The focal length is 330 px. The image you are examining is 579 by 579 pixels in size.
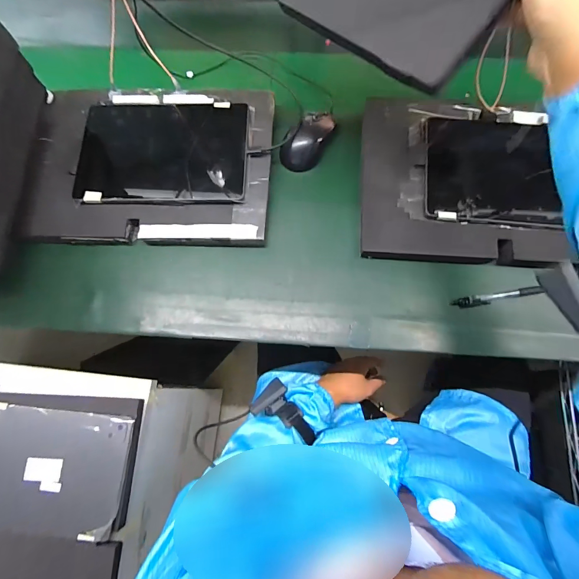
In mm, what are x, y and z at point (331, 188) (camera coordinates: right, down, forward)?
(62, -151, 492)

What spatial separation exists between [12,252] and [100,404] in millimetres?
260

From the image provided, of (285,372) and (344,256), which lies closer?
(344,256)

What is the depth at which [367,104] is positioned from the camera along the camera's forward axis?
0.524 metres

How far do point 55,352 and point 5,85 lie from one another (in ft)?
3.055

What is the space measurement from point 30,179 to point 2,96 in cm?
11.2

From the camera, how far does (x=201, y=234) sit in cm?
48.2

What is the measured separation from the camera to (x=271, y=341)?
456 millimetres

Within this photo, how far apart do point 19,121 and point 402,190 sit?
0.533 metres

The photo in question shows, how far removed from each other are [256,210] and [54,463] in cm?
48.5

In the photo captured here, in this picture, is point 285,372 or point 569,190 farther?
point 285,372

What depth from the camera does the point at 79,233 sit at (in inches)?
18.99

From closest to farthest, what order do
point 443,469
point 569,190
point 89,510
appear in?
point 569,190 < point 443,469 < point 89,510

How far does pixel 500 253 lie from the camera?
461mm

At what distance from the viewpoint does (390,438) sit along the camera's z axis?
0.449 meters

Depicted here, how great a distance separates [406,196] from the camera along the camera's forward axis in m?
0.474

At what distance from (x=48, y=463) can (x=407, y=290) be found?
590mm

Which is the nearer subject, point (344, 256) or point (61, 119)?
point (344, 256)

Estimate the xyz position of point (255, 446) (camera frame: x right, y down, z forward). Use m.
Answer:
(-0.049, 0.226, 0.476)

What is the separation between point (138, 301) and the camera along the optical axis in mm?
467

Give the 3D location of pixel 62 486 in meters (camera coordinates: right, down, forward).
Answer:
(-0.331, 0.287, 0.482)

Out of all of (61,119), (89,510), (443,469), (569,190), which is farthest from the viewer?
(61,119)

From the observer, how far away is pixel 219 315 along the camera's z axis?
0.466 meters
